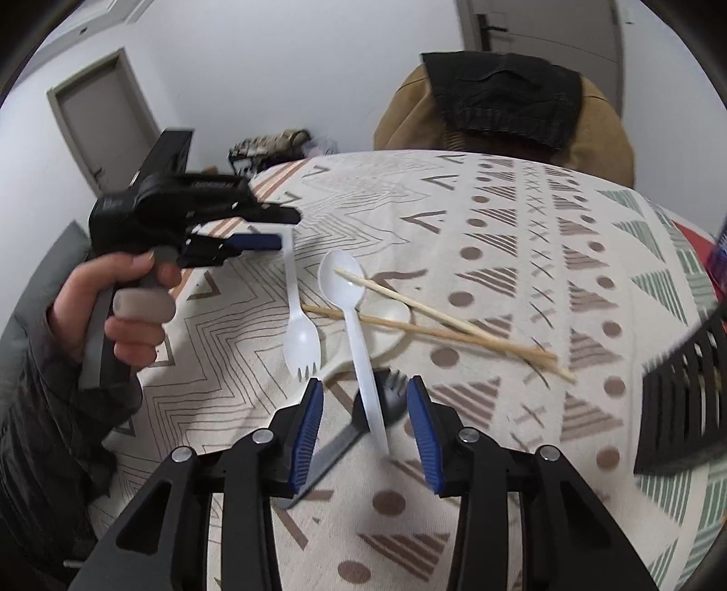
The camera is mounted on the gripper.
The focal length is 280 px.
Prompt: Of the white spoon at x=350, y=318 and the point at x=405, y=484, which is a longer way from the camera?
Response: I think the white spoon at x=350, y=318.

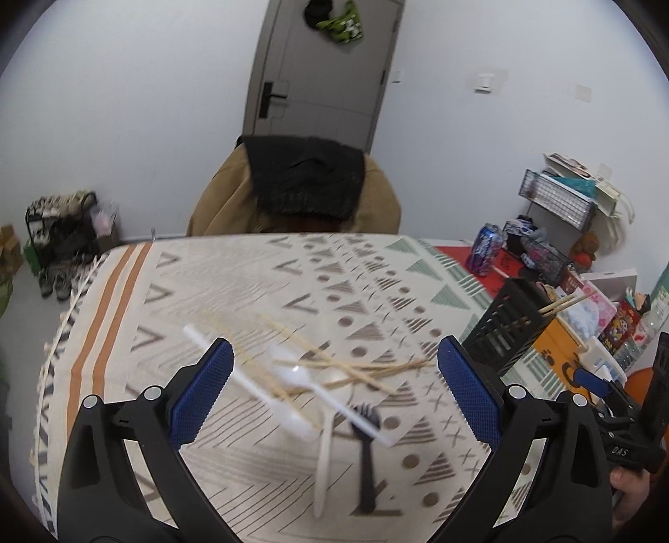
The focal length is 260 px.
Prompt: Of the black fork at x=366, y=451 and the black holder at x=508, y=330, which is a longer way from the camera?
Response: I think the black holder.

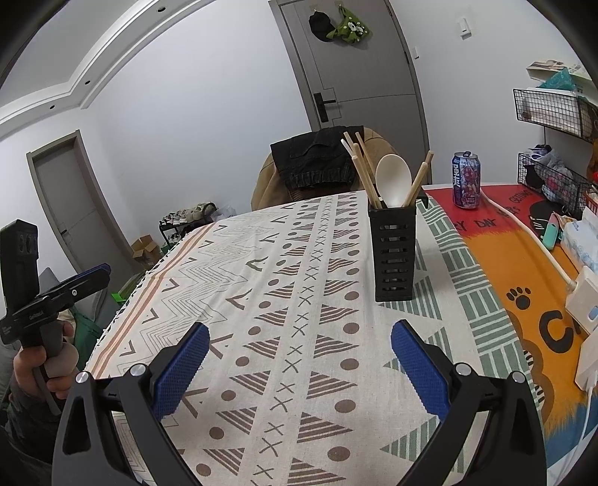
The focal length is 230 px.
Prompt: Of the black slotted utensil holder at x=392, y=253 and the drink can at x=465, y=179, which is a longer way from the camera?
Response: I think the drink can.

